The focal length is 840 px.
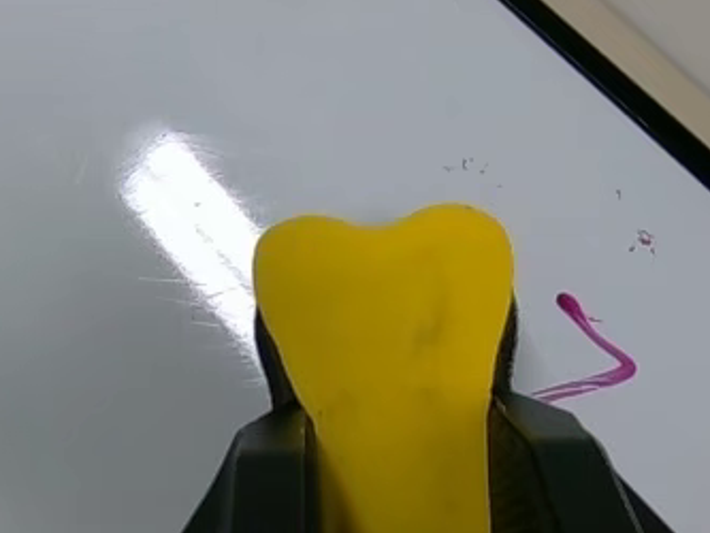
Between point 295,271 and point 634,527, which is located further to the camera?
point 295,271

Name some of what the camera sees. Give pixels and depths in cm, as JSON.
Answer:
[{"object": "red fragment", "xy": [623, 367], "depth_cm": 12.1}, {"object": "eraser", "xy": [391, 331], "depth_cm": 10.0}]

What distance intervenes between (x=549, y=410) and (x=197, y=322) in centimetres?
5.5

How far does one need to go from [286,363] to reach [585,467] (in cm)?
3.7

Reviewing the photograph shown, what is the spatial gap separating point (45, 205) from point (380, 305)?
0.06 m

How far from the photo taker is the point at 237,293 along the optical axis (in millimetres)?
127

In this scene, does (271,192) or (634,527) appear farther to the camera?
(271,192)

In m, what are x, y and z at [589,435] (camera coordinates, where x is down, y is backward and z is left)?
(0.017, -0.083, -0.023)

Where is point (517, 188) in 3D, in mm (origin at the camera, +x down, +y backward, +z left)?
(-11, -131, -24)

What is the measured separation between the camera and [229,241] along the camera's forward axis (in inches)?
5.12

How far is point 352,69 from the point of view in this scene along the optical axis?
138 mm

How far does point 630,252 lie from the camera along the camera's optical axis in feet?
0.42

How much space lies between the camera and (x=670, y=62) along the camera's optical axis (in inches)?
5.64

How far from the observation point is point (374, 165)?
13.3 cm

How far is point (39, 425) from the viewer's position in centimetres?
12.0

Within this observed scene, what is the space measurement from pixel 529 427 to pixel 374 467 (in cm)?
1.9

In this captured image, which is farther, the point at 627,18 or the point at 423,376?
the point at 627,18

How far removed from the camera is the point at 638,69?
14.2 cm
